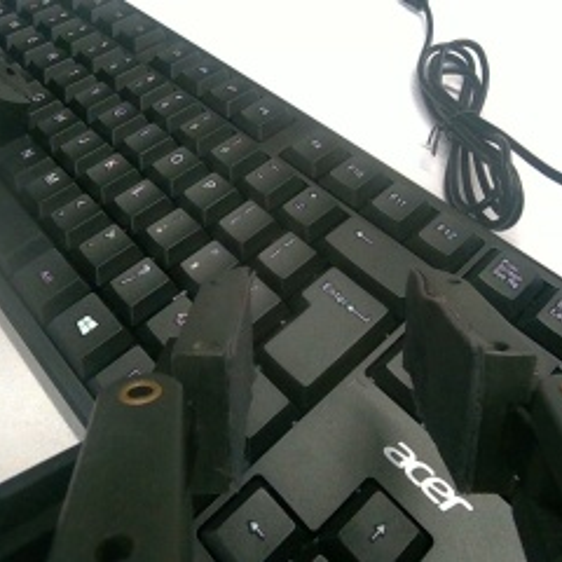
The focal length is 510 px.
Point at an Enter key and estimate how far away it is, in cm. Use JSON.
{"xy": [312, 354], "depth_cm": 13.5}
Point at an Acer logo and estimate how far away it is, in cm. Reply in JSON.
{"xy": [436, 485], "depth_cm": 11.9}
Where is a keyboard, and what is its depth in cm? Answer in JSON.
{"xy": [174, 179], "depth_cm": 17.4}
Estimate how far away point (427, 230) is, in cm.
15.7
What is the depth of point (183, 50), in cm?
22.1
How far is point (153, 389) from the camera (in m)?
0.070
